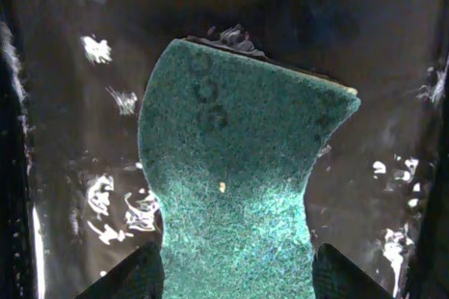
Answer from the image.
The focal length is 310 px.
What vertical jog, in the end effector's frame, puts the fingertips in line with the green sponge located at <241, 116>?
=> Up by 0.037 metres.
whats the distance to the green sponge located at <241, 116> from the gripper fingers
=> 0.045 metres.
